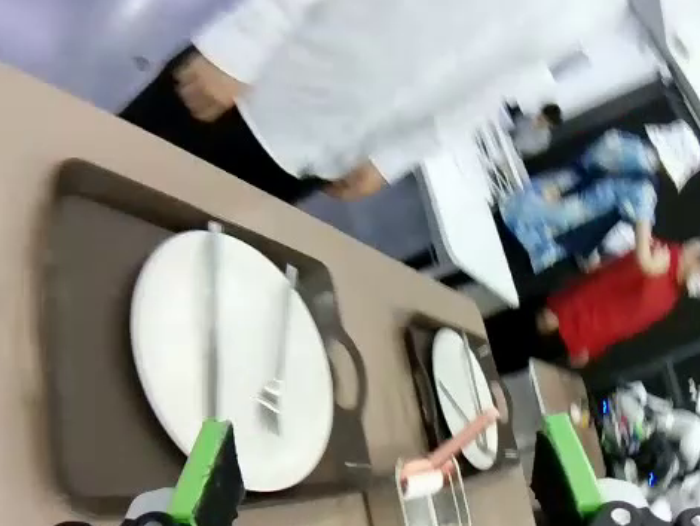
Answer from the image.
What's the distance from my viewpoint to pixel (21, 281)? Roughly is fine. About 0.4 metres.
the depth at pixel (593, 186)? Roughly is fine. About 2.0 metres.
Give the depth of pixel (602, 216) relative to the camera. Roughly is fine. About 1.9 metres.
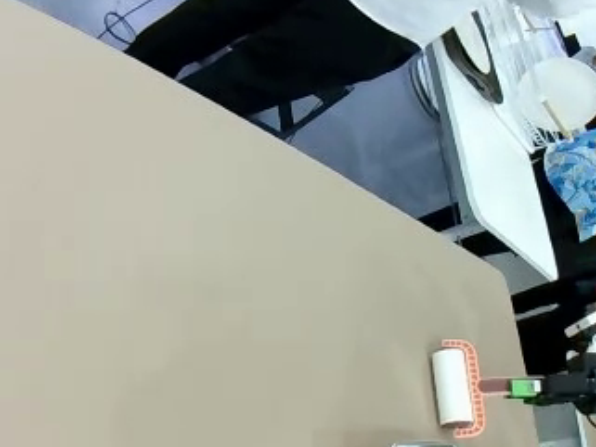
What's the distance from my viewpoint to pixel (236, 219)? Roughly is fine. About 0.6 metres.
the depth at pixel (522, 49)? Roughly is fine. About 2.2 metres.
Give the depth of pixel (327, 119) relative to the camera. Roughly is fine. About 2.7 metres.
